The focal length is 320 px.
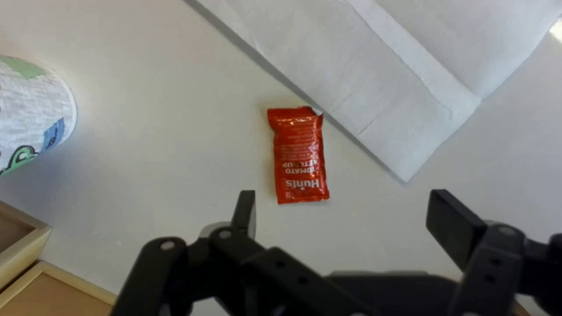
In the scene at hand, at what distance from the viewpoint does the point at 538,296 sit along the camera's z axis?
11.5 cm

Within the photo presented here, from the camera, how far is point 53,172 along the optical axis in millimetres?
231

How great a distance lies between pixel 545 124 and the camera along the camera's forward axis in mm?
224

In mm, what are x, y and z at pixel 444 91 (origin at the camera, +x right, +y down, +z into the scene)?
(108, -47, 217)

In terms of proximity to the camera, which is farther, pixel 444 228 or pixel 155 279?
pixel 444 228

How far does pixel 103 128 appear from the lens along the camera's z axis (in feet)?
0.73

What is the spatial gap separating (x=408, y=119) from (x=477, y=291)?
0.525 feet

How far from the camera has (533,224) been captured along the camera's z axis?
0.25 meters

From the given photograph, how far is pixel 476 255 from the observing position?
95 millimetres

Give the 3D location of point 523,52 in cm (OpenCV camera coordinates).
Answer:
(15.7, -7.0, 21.1)

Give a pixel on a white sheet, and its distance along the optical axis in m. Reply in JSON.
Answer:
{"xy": [373, 79], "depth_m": 0.214}

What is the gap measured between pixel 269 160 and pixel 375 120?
0.257 feet

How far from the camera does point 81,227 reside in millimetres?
242

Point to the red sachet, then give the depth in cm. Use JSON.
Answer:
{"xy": [300, 156], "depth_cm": 22.2}

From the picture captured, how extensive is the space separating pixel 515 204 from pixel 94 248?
12.61 inches

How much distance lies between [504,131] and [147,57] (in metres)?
0.25

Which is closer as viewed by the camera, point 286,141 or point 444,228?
point 444,228

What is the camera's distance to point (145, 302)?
0.274 feet
